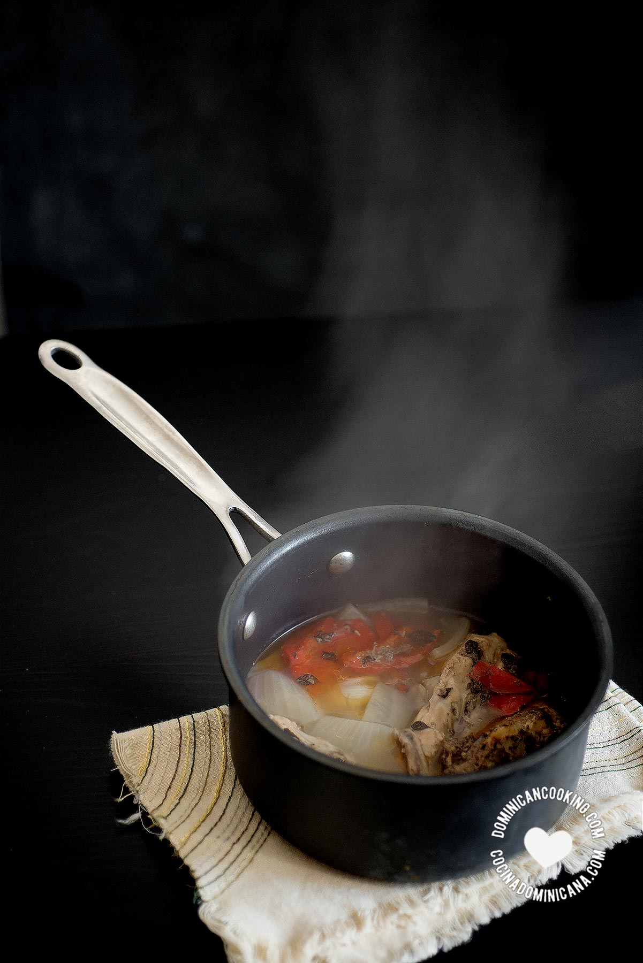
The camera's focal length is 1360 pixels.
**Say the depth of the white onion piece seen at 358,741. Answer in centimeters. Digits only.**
61.7

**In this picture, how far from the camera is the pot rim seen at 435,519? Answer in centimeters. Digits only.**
66.6

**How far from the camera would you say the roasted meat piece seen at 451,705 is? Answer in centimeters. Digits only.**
62.5

